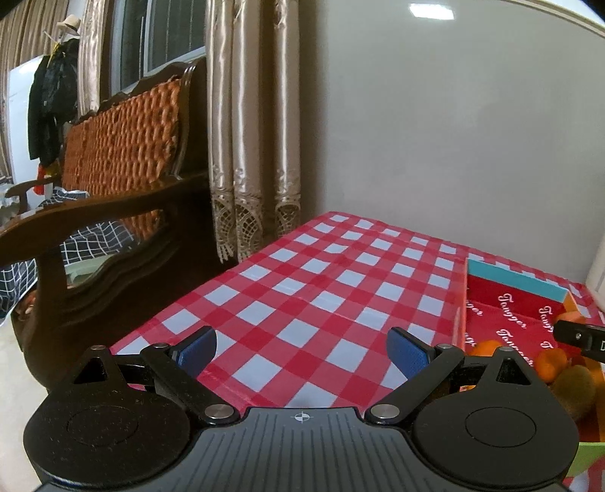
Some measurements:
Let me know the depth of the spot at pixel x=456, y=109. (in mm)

It's about 426 millimetres away.

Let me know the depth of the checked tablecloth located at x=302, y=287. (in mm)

It's about 356 millimetres away.

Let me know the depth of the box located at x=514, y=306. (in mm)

It's about 295 millimetres away.

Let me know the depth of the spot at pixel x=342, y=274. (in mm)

It's about 386 millimetres away.

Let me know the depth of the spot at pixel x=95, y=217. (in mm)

It's about 443 millimetres away.

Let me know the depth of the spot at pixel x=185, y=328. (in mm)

It's about 282 millimetres away.

